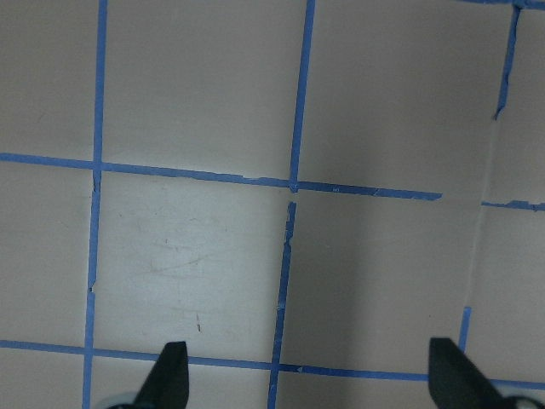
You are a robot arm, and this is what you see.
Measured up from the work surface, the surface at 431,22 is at 0.0 centimetres.
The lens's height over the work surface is 47.8 centimetres.
